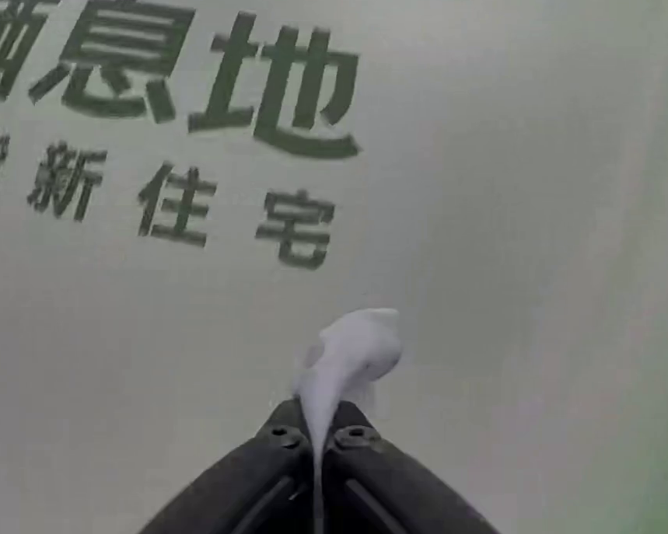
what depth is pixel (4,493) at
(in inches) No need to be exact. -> Roughly 7 inches from the viewpoint.
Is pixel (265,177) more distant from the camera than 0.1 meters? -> Yes
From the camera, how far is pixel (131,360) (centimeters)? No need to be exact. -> Somewhere near 20 centimeters.
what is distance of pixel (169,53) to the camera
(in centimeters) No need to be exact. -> It's 23 centimeters away.
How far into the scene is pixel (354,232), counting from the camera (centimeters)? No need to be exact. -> Approximately 24 centimeters.
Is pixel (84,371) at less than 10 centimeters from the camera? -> No
